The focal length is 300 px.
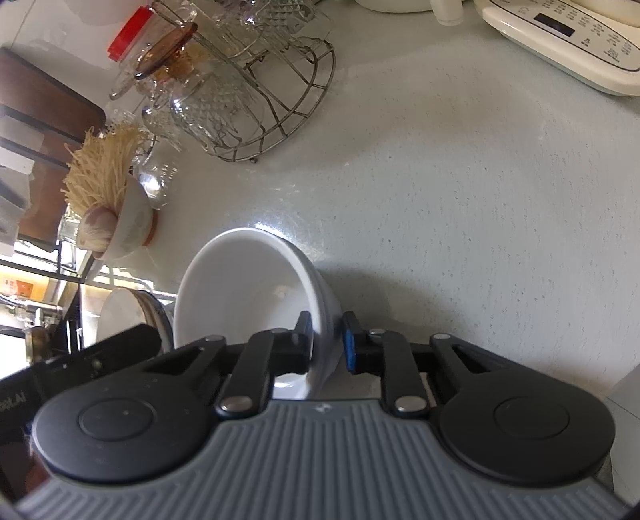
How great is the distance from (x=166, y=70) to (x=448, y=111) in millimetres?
205

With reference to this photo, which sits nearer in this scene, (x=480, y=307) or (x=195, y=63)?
(x=480, y=307)

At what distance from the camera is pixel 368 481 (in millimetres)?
36

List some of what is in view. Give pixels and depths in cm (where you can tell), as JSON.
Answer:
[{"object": "tipped white bowl", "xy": [248, 288], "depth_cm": 18.0}, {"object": "glass rack", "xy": [256, 100]}]

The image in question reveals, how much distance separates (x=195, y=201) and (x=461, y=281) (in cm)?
27.2

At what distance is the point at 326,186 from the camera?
216mm

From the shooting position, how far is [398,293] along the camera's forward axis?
173 mm

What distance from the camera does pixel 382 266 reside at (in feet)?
0.597

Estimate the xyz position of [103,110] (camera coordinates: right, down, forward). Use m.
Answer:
(-0.359, -0.222, 0.342)

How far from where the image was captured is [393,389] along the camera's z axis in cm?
6.1

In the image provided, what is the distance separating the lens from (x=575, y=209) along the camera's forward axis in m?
0.127

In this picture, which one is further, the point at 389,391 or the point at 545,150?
the point at 545,150

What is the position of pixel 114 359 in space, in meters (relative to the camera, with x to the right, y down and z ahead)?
(-0.105, 0.056, 0.112)

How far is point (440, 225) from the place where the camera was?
16.9 cm

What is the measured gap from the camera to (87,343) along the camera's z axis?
429 millimetres

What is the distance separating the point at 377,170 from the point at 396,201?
28mm

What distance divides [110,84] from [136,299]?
39.6cm
